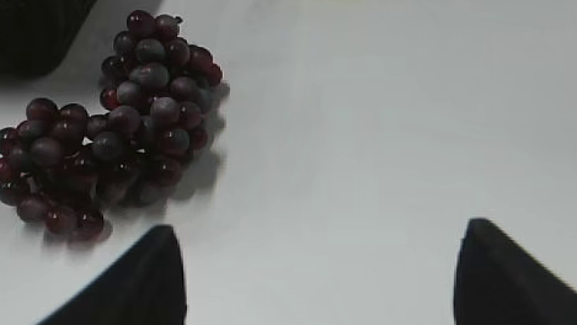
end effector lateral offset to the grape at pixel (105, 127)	Left 13.3 cm.
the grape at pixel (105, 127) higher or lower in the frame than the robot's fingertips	Higher.
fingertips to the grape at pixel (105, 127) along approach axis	25.7 cm.
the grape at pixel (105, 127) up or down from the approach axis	Down.
